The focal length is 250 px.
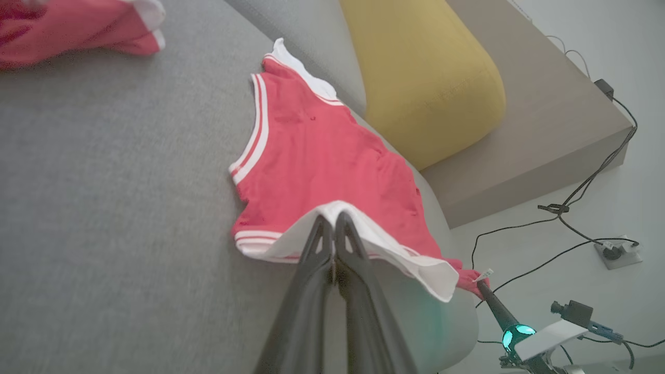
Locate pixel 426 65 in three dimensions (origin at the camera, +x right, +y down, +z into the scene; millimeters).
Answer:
(272, -386, 730)

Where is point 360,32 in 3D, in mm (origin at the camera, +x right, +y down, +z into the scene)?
(110, -659, 998)

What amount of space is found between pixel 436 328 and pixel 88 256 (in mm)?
464

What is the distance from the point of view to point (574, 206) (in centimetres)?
82.5

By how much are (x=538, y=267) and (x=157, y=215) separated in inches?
41.94

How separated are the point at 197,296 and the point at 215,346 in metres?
0.036

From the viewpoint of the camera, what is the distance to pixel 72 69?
0.152 metres

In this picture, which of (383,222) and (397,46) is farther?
(397,46)

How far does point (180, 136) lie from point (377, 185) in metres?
0.274

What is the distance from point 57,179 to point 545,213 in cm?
119.6

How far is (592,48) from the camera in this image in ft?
3.082

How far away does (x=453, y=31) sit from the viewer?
74.4cm

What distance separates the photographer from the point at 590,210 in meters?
0.796

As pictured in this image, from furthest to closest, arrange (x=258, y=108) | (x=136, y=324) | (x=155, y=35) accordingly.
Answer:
1. (x=258, y=108)
2. (x=155, y=35)
3. (x=136, y=324)

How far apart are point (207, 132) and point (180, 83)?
47 mm

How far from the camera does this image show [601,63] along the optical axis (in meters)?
0.903

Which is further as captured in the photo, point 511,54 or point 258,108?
point 511,54

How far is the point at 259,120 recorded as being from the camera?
0.261m

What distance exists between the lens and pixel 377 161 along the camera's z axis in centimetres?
42.9

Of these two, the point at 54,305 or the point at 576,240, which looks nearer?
the point at 54,305

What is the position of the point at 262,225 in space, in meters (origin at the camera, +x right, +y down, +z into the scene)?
(-0.058, 0.022, 0.210)

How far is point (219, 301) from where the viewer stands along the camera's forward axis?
0.577 feet

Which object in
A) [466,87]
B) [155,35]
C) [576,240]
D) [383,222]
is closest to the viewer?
[155,35]
